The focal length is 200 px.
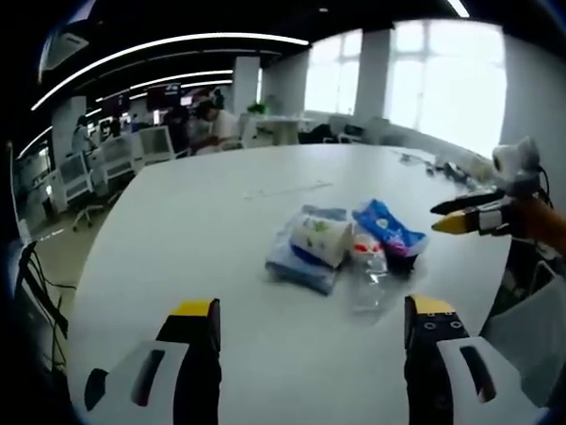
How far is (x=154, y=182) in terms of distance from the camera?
2.150ft

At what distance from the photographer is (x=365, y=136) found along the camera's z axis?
2.184 meters

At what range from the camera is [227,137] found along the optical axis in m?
2.199

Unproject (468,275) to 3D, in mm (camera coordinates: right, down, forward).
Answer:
(370, 129, 258)

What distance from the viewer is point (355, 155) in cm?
102.6

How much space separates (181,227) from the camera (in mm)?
410

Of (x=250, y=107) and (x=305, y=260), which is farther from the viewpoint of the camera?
(x=250, y=107)

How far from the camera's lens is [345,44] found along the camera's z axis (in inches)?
104.67

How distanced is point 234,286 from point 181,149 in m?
2.132

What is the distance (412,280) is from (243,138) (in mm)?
2403

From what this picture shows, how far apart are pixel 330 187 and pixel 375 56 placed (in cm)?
309.5

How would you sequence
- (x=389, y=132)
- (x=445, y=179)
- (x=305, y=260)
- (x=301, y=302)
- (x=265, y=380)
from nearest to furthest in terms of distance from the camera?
(x=265, y=380), (x=301, y=302), (x=305, y=260), (x=445, y=179), (x=389, y=132)

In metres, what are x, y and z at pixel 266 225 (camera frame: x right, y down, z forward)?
(-0.036, 0.028, 0.422)

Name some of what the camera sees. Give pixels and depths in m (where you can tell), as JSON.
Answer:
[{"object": "flat light-blue pack", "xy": [301, 266], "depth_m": 0.306}, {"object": "blue packet", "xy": [390, 228], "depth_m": 0.321}, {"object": "paper roll", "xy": [320, 237], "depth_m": 0.291}, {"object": "clear plastic bottle", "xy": [369, 266]}]

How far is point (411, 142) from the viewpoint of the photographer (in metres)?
2.151

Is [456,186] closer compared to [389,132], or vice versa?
[456,186]

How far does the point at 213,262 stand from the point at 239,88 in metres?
5.903

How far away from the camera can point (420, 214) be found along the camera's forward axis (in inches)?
18.68
